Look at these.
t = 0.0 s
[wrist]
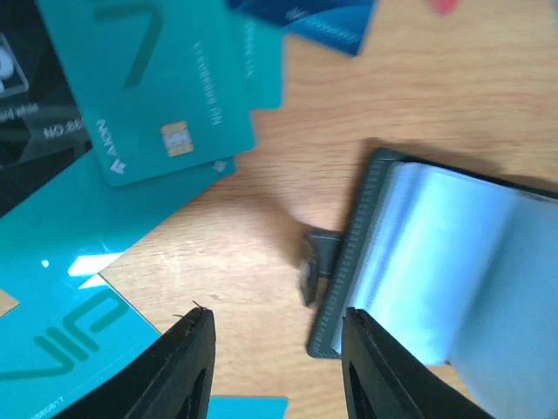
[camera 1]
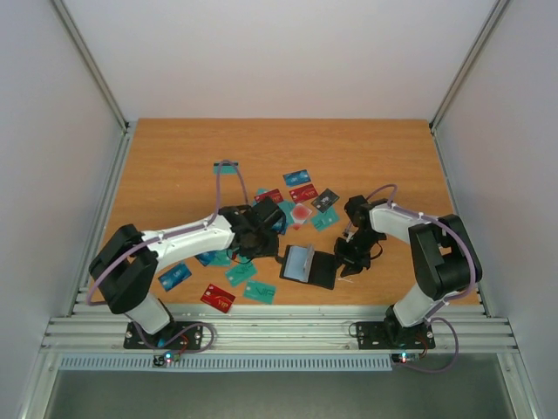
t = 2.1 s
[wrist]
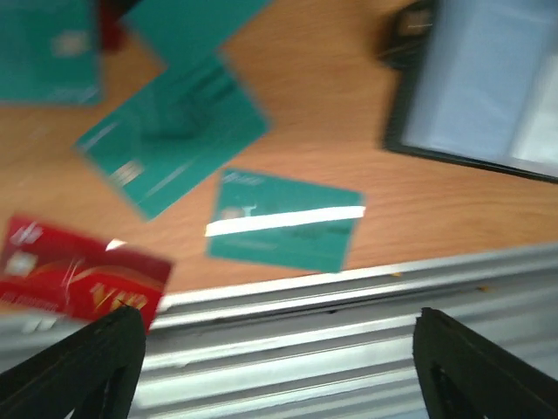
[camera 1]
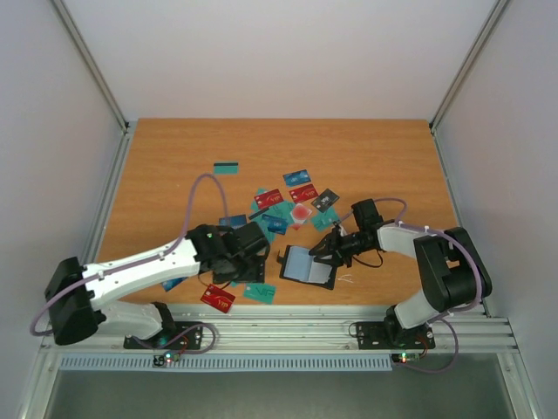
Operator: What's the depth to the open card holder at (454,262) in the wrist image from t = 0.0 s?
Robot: 6.2 inches
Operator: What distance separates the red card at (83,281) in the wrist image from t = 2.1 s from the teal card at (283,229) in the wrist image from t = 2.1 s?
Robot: 4.6 inches
